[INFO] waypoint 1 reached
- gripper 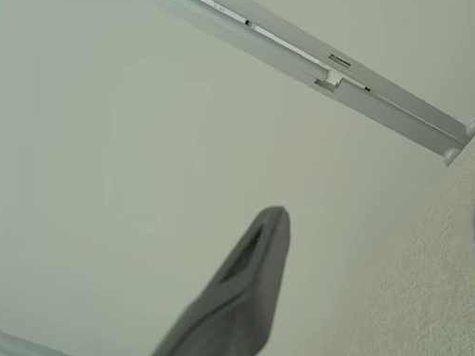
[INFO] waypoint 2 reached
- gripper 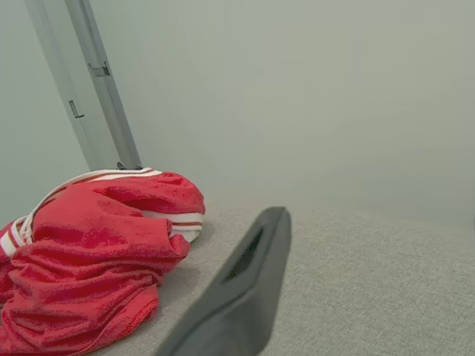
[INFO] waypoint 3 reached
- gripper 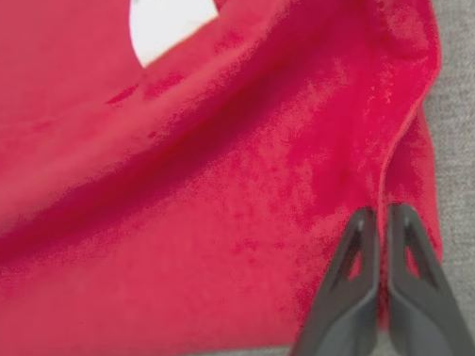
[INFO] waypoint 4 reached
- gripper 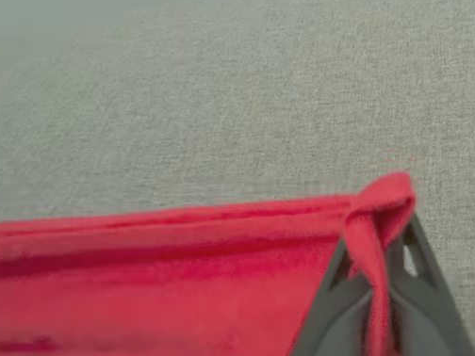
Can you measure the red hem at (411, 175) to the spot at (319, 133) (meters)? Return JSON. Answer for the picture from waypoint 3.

{"estimate_m": 0.027}

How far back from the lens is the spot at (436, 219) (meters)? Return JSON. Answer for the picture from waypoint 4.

{"estimate_m": 0.169}

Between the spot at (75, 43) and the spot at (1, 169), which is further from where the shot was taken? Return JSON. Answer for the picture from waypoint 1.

{"estimate": "spot at (1, 169)"}

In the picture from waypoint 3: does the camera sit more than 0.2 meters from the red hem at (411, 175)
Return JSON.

{"estimate": false}

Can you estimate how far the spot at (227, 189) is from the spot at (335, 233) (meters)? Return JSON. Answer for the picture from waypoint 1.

{"estimate_m": 0.232}

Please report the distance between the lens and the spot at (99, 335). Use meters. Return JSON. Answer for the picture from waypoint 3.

{"estimate_m": 0.130}

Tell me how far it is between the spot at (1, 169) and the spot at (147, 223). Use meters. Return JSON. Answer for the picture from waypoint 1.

{"estimate_m": 0.298}

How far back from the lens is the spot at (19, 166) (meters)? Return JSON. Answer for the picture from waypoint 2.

{"estimate_m": 1.019}

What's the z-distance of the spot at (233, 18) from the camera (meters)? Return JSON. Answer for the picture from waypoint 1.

{"estimate_m": 0.756}

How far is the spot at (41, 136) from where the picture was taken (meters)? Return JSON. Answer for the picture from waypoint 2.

{"estimate_m": 1.046}

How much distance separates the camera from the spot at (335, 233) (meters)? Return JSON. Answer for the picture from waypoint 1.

{"estimate_m": 0.935}

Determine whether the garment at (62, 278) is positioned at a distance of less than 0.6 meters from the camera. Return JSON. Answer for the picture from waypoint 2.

{"estimate": true}

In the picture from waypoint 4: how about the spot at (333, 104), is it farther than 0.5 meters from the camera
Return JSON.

{"estimate": false}

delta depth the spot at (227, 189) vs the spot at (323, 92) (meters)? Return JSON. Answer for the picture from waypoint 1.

{"estimate_m": 0.167}

